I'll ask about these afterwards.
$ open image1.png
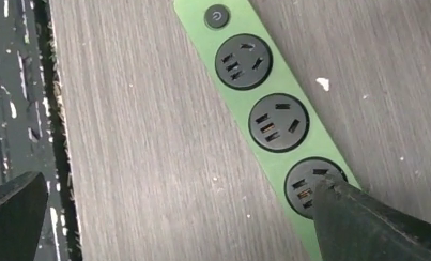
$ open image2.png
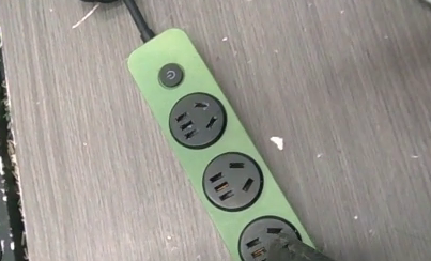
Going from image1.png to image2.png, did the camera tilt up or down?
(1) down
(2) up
2
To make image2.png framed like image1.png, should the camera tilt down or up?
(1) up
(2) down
2
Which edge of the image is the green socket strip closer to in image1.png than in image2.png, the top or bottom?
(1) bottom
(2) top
2
